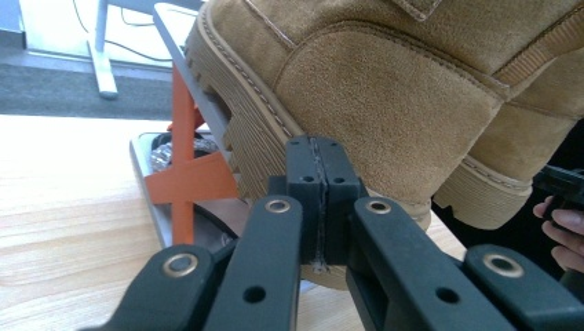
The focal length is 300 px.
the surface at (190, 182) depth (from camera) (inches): 9.3
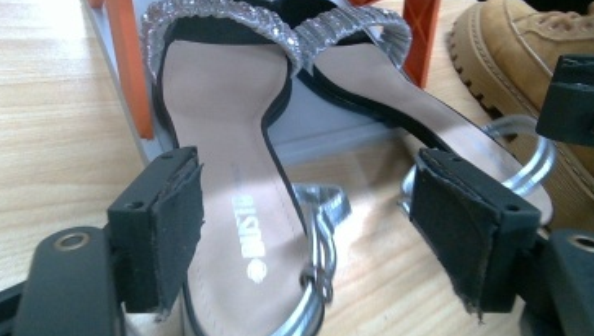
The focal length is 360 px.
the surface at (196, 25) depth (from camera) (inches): 8.6
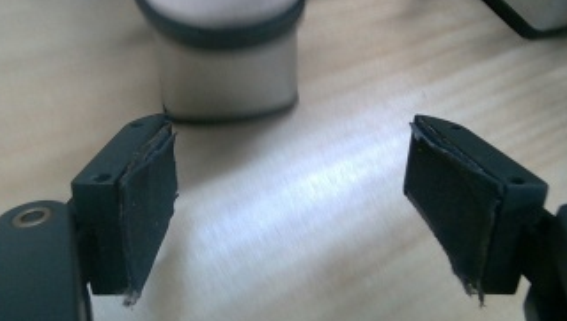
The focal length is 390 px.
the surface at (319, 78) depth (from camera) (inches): 6.4
